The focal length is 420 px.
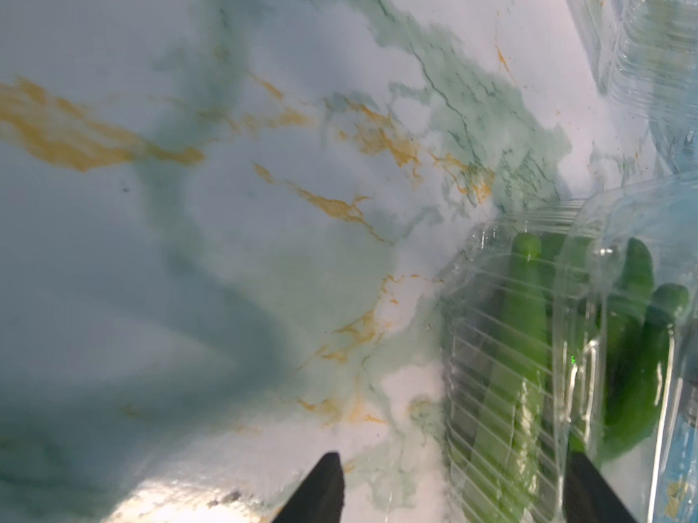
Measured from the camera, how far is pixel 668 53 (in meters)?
0.20

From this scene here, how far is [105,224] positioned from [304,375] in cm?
5.8

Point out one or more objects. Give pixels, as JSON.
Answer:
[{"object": "peppers", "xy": [521, 371]}]

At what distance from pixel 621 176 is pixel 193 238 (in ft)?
0.68

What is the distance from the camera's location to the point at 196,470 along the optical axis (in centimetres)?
11.2

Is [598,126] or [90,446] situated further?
[598,126]

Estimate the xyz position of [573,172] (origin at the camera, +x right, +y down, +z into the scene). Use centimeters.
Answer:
(10.3, -3.8, 17.3)

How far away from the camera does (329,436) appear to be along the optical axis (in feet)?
0.43

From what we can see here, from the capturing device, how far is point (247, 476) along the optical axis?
0.12m

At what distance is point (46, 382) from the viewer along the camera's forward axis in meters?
0.09

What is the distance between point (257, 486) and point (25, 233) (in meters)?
0.08

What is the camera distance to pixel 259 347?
0.11m

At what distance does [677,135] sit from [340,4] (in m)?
0.25

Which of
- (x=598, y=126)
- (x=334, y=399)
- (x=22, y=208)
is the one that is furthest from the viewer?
(x=598, y=126)

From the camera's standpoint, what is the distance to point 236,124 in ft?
0.33

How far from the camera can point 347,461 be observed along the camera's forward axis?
0.14m

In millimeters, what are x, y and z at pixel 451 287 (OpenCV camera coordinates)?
(38, 9, 145)

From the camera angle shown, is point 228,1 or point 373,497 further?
point 373,497
